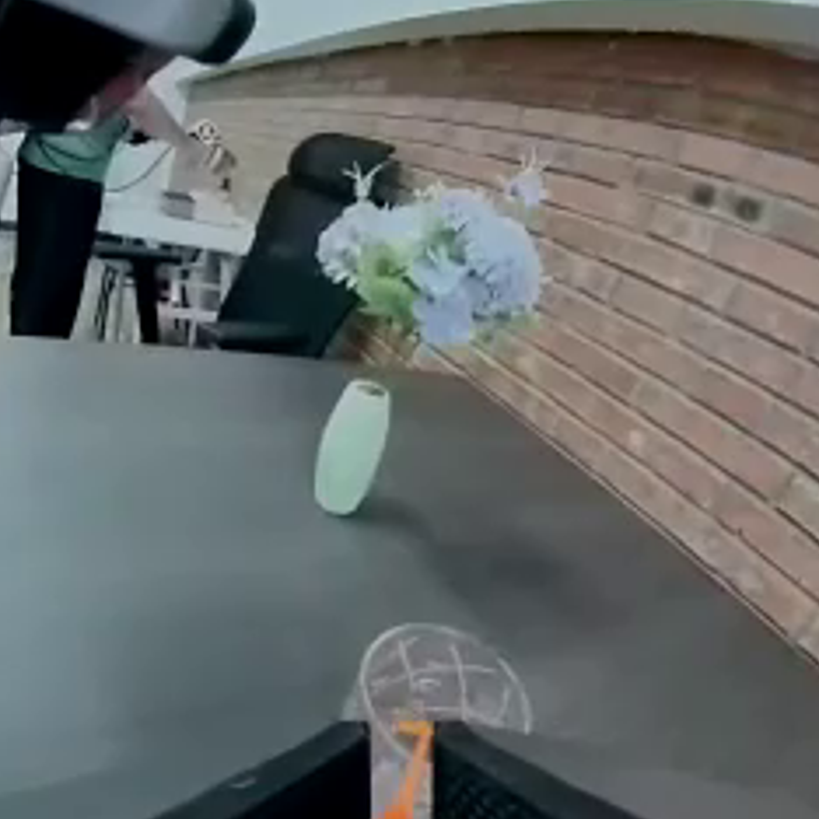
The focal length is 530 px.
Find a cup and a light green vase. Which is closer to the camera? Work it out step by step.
Cup: at (442, 687), depth ≈ 28.3 cm
Light green vase: at (351, 453), depth ≈ 47.3 cm
Depths: 28.3 < 47.3
Answer: cup
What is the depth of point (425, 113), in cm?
110.5
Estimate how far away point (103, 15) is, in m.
0.101
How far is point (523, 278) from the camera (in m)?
0.331
